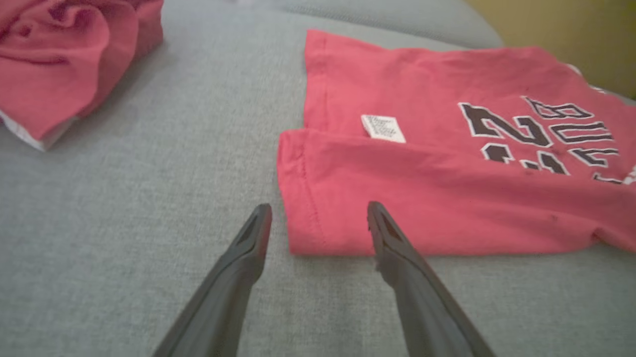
Tell me whether point (140,296) is closer to the camera than point (327,26).
yes

Does point (319,149) sit beyond the 300 mm mark from the camera?
no

How far does the camera sit from point (184,35)? (Unit: mm) Tell me briefly.
230 mm or so.

